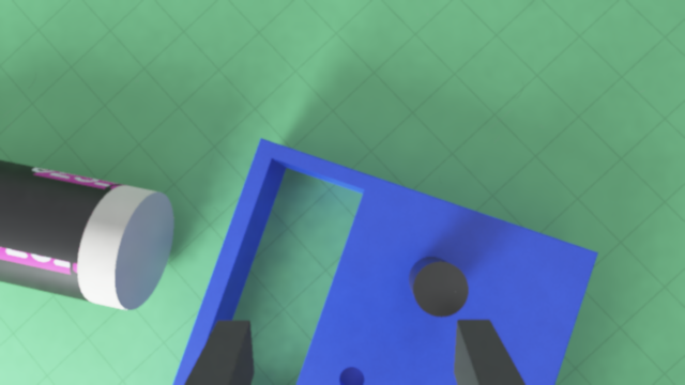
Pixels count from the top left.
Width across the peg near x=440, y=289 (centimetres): 2
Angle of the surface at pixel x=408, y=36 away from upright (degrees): 90
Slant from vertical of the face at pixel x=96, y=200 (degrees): 46
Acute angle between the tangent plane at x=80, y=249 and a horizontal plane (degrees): 4
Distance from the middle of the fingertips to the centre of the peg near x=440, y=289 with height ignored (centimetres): 3
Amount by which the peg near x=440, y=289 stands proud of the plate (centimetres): 4
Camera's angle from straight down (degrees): 6
